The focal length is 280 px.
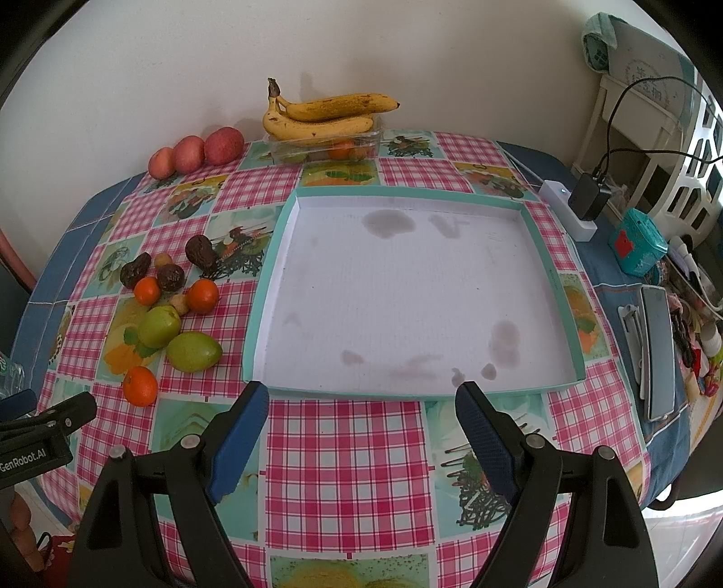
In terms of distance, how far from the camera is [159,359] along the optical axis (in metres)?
0.228

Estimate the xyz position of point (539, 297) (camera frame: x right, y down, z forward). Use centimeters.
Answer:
(19.3, -1.4, 25.3)

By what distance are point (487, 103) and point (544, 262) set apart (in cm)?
39.7

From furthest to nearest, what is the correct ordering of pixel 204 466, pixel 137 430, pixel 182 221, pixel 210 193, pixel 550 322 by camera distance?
pixel 210 193 → pixel 182 221 → pixel 550 322 → pixel 137 430 → pixel 204 466

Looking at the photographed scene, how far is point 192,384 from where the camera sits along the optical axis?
0.216 m

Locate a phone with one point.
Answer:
(657, 353)

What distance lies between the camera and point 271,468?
180 millimetres

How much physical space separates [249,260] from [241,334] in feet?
0.304

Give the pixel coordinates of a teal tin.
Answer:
[637,241]

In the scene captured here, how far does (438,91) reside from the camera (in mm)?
394

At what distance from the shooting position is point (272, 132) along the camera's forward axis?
1.099 ft

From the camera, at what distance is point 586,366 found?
21.4cm

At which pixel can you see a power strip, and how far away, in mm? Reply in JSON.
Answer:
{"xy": [559, 201], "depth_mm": 322}

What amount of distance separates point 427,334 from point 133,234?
0.470 metres

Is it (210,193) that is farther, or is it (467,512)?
(210,193)

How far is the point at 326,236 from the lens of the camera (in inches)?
11.64

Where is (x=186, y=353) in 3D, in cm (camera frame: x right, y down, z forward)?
(-14.8, 3.6, 20.0)

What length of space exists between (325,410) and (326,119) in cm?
41.2

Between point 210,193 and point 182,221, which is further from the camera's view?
point 210,193

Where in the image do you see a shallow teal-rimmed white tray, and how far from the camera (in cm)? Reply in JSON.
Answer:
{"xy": [267, 289], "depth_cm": 24.4}

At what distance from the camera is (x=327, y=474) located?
17.8 cm
